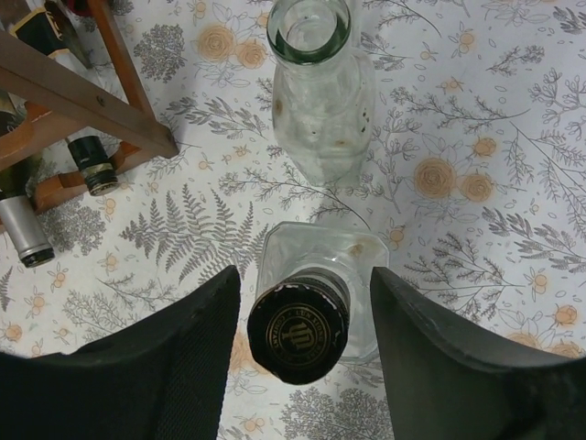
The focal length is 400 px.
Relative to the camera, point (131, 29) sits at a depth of 42.9 centimetres.
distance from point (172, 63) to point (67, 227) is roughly 20.7 centimetres
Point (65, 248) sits 43.0 centimetres from the camera.
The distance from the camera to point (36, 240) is 39.5 centimetres.
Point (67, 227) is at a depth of 43.1 centimetres.
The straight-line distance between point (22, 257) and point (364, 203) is 33.5 centimetres.
